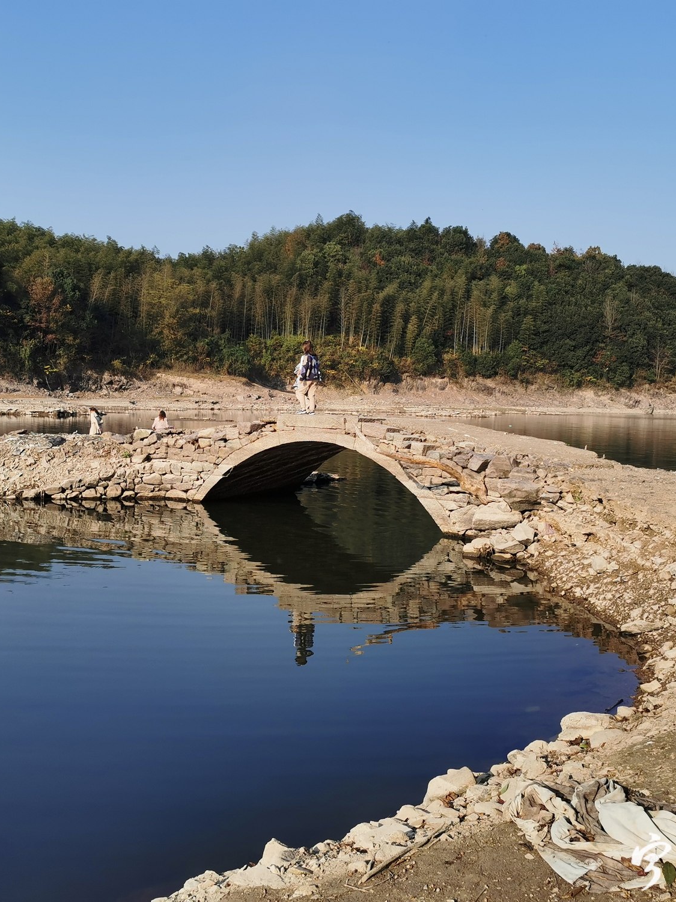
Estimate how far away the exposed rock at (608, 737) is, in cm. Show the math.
Edges: (589, 746), (622, 730)
Actual size ≈ 31.5 cm
Size in pixels = √((622 − 589)² + (746 − 730)²) = 37 px
Focal length ≈ 840 px
Depth = focal length × actual size ÷ size in pixels = 840 × 31.5 ÷ 37 = 715.1 cm
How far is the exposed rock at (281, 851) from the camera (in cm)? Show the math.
Edges: (265, 845), (294, 860)
Actual size ≈ 22.0 cm
Size in pixels = √((294 − 265)² + (860 − 845)²) = 33 px
Depth = focal length × actual size ÷ size in pixels = 840 × 22.0 ÷ 33 = 560.0 cm
